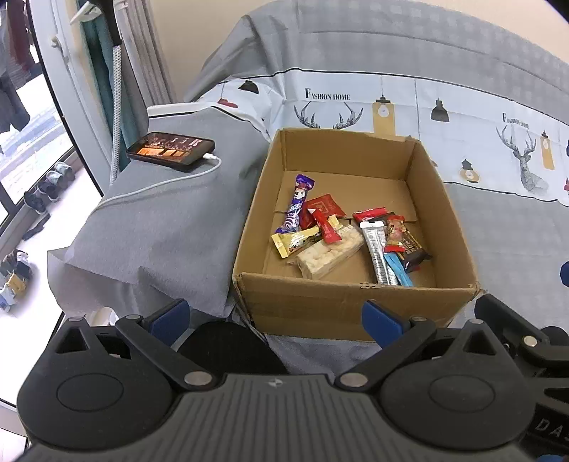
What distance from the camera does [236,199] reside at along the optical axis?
414 millimetres

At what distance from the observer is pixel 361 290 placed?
25.3cm

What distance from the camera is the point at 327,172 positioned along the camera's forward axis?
547 mm

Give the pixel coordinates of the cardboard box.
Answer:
(356, 306)

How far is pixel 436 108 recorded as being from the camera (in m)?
0.562

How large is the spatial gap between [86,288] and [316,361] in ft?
1.102

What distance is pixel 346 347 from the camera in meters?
0.335

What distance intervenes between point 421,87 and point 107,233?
781 millimetres

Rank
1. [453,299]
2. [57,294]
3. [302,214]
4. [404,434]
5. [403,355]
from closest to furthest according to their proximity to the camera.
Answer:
[404,434] < [403,355] < [453,299] < [57,294] < [302,214]

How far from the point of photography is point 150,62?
74.9 centimetres

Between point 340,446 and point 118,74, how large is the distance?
2.833 ft

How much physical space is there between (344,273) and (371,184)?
0.764 ft

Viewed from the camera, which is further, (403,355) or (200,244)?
(200,244)

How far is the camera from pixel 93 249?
273mm

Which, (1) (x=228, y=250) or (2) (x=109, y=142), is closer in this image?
(1) (x=228, y=250)

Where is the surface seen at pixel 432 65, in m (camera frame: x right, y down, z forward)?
(0.432, -0.481, 0.524)

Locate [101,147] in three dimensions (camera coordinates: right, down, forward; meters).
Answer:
(-0.738, -0.379, 0.886)

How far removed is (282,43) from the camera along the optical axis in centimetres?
58.1
